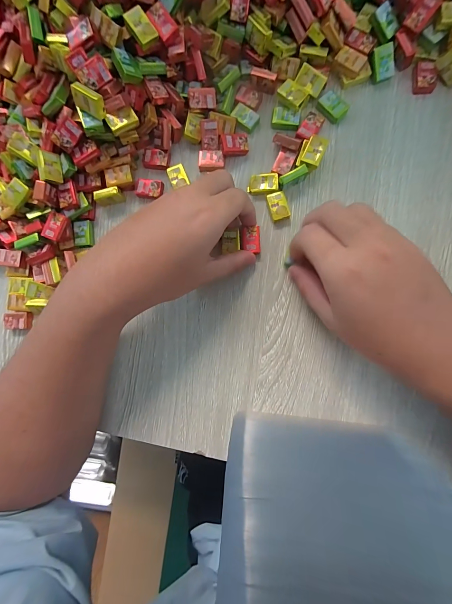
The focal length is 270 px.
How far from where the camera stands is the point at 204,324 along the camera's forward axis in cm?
25.8

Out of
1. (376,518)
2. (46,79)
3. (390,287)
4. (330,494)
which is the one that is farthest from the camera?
(46,79)

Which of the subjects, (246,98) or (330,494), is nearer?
(330,494)

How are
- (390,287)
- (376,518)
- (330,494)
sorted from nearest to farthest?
(390,287) < (376,518) < (330,494)

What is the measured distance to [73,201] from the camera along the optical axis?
25.5 cm

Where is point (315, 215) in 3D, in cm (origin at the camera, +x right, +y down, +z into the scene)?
(6.8, -6.5, 20.1)

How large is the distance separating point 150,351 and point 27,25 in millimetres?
297

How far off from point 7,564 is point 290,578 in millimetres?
205

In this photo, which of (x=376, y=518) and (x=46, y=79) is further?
(x=46, y=79)

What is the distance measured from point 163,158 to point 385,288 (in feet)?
0.754

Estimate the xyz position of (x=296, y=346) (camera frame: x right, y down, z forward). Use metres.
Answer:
(0.065, 0.041, 0.246)

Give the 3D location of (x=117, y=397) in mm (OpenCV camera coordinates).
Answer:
(-108, 95, 264)

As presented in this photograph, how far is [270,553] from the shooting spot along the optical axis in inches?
8.24

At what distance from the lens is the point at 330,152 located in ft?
0.828

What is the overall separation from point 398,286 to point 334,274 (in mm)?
39

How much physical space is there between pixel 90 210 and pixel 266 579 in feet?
1.152

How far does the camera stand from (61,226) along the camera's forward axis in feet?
0.835

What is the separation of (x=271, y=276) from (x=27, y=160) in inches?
9.75

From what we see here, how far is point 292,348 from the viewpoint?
24.7cm

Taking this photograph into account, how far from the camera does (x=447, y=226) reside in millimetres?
236

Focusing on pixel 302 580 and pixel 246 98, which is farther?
pixel 246 98

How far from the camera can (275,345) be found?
249 mm

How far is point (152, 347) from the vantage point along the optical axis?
0.866 feet
